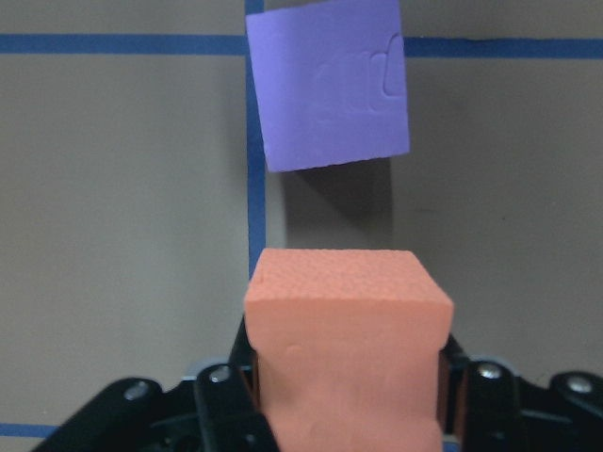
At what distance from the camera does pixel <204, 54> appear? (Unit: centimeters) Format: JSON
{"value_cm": 22.9}
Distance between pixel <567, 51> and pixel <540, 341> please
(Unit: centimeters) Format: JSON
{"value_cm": 16.3}
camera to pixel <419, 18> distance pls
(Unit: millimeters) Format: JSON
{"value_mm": 223}
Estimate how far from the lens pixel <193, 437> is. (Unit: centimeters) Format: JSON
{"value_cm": 8.1}
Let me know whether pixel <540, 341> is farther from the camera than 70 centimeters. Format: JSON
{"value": false}
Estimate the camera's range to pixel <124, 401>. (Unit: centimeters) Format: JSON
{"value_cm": 9.8}
